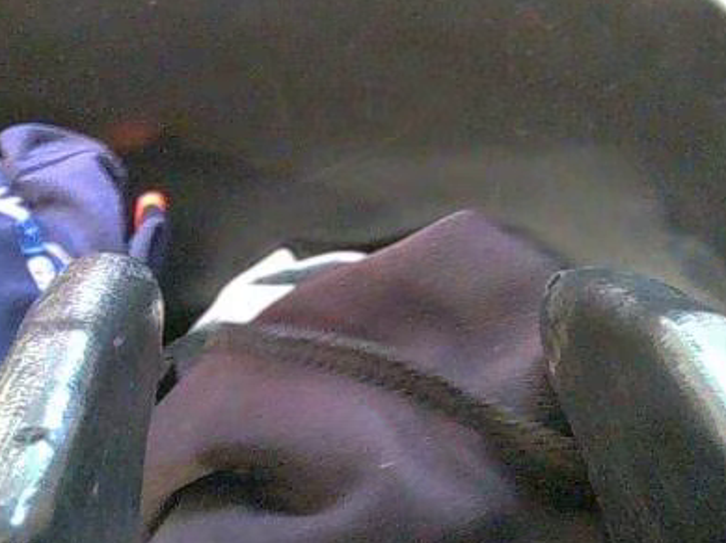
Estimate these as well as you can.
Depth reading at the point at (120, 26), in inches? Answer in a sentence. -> It's roughly 10.0 in from the lens.
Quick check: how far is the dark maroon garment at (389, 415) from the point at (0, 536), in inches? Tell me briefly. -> 2.6 in or so.
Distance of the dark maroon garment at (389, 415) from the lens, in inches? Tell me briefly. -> 4.5 in, roughly.
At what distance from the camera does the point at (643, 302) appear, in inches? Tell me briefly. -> Approximately 3.4 in.
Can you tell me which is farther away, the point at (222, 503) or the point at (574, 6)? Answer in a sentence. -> The point at (574, 6) is deeper.
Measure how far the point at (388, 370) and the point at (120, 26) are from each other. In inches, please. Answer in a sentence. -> The distance is about 7.4 in.
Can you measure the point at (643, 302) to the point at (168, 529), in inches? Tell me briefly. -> About 3.1 in.
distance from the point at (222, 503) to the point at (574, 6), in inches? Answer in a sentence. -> That's roughly 5.7 in.
